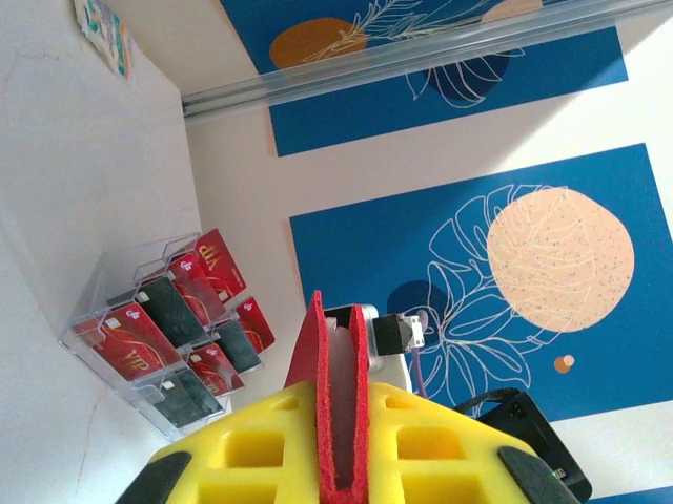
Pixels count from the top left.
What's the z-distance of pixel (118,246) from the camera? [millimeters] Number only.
417
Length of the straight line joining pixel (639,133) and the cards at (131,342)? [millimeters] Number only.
827
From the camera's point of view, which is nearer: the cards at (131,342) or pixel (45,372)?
pixel (45,372)
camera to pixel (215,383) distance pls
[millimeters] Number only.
454
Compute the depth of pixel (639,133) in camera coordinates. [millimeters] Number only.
701
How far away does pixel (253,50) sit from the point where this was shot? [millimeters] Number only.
644
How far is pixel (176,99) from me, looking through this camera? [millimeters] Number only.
649
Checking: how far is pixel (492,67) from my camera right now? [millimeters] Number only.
725
